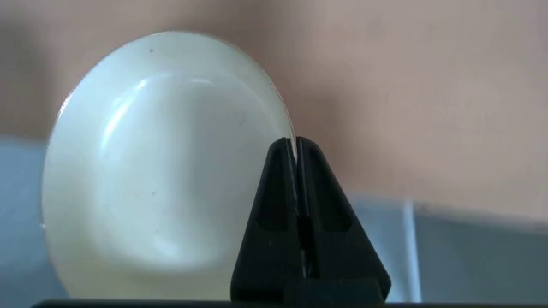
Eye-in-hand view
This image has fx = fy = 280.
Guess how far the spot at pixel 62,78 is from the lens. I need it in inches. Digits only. 11.7
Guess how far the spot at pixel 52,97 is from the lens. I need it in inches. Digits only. 11.8
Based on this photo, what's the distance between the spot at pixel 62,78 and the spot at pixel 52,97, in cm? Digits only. 2.5
